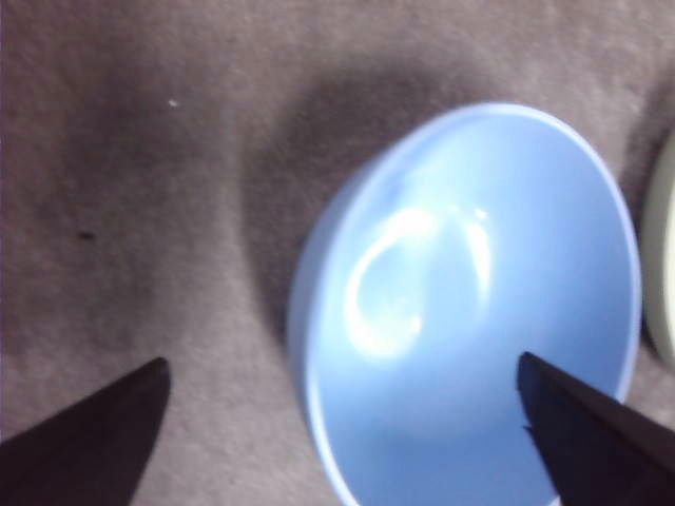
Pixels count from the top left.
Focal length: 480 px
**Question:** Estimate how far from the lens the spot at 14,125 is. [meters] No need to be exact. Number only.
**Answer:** 0.13

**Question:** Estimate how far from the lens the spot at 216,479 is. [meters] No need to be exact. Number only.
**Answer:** 0.16

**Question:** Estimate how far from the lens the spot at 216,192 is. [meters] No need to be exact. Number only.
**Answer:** 0.16

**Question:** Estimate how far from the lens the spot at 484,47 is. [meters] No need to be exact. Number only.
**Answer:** 0.21

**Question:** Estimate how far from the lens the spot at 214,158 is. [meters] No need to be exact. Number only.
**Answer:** 0.16

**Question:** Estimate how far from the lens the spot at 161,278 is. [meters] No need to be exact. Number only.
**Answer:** 0.15

